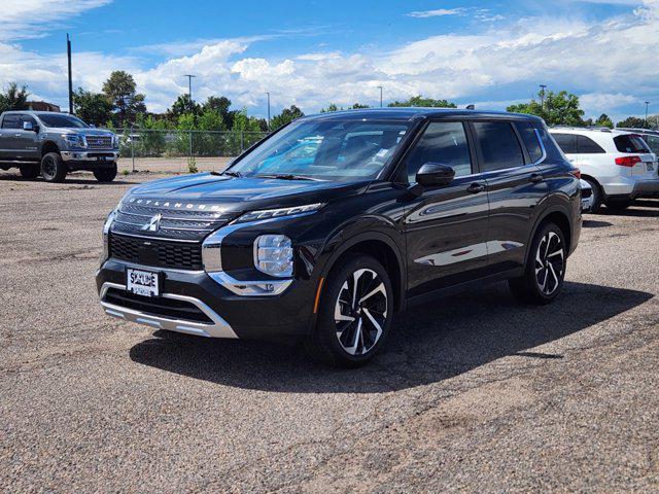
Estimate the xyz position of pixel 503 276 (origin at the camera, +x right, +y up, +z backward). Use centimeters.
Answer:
(148, -25, -669)

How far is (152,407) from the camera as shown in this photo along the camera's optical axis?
4.52 m

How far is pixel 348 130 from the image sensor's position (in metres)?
6.11

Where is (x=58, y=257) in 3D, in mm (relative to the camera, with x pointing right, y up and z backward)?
(-3416, -136, -9852)

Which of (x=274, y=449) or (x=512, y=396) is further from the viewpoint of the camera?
(x=512, y=396)

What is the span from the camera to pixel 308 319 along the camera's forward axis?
192 inches

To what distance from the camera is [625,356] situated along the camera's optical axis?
5605 mm

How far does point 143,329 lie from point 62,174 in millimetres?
18226

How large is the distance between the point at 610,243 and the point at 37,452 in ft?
32.1

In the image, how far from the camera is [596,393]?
4777 millimetres

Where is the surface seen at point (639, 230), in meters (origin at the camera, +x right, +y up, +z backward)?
(5.38, 0.29, -13.56)

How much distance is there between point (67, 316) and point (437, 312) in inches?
127

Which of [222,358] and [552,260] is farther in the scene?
[552,260]

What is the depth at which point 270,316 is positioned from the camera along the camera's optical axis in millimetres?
4785

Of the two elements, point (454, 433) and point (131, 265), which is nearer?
point (454, 433)

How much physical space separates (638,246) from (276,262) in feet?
26.8

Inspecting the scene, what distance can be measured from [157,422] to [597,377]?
2.82 metres

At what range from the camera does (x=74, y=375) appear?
512cm

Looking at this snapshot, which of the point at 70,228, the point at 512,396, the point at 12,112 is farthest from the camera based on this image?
the point at 12,112

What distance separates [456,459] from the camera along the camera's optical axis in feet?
12.5

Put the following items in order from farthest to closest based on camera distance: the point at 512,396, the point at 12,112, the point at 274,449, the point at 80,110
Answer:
1. the point at 80,110
2. the point at 12,112
3. the point at 512,396
4. the point at 274,449

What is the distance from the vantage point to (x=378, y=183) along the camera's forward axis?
17.9 ft

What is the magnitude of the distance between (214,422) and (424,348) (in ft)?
6.70
